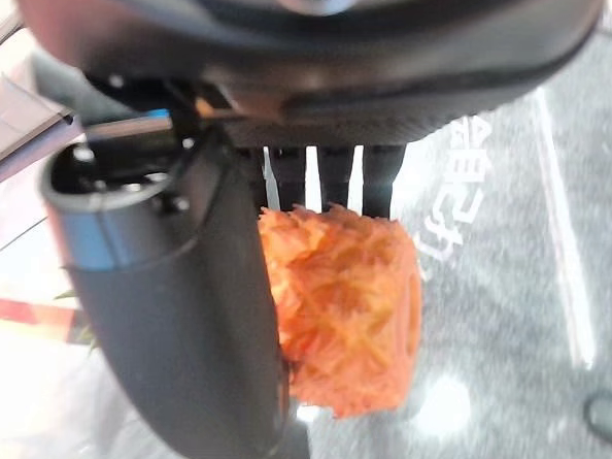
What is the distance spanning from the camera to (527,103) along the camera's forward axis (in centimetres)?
17.9

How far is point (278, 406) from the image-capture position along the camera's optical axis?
76 millimetres

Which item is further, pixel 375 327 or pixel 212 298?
pixel 375 327

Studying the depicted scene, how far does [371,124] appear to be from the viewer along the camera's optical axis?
0.061 metres

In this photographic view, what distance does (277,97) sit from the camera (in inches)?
1.98

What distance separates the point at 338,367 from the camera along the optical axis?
0.307 ft

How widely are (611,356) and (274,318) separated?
0.139 meters

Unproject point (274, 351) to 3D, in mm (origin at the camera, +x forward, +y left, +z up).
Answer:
(74, 8, -29)

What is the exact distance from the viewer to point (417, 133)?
0.229ft

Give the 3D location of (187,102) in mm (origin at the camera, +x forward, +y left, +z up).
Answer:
(51, 20, 21)

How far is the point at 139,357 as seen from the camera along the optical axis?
2.04 inches

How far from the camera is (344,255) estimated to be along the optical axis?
4.11 inches

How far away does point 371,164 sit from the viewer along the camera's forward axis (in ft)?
0.364

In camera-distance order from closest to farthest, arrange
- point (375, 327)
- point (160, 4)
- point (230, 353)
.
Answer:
point (160, 4)
point (230, 353)
point (375, 327)

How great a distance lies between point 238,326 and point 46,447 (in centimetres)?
39.3

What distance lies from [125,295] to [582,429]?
165 mm

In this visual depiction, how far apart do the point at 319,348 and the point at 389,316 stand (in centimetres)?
2.5

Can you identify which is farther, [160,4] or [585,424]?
[585,424]

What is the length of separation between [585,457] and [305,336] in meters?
0.120

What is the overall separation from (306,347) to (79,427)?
32.1 centimetres

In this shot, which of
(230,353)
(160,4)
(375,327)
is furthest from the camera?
(375,327)

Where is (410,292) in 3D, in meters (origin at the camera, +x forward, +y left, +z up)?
(0.114, -0.038, -0.023)

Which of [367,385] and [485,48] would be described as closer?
[485,48]
